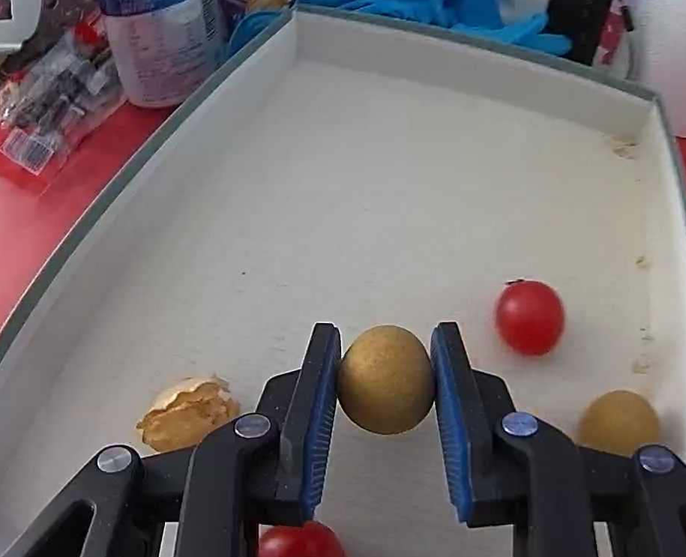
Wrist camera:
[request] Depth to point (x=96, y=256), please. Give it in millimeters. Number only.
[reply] 149
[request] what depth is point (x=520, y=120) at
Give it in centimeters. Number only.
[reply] 21.8
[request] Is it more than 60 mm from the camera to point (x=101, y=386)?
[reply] yes
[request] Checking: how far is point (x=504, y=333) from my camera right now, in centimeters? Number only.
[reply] 13.7
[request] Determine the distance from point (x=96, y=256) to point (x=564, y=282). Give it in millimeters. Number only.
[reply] 174
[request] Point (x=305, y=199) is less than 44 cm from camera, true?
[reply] yes
